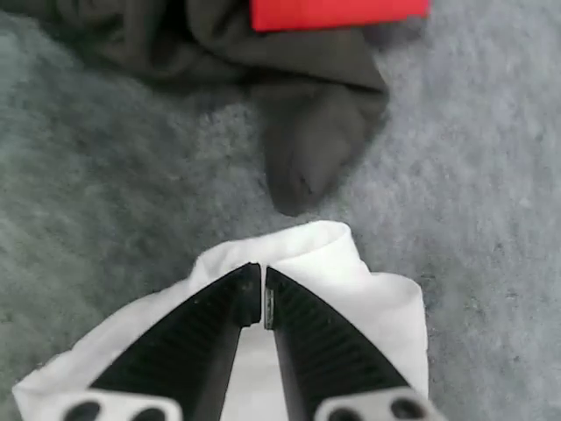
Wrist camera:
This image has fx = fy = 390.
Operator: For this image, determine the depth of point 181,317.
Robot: 0.102 meters
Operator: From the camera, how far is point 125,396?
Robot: 0.075 meters
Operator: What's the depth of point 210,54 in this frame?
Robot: 0.129 meters
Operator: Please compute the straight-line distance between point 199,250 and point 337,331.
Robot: 0.074 meters
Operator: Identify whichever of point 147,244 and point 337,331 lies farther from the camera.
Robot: point 147,244
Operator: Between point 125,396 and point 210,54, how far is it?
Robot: 0.102 meters
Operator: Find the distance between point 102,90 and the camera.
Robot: 0.148 meters
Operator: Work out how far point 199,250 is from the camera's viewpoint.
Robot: 0.156 meters
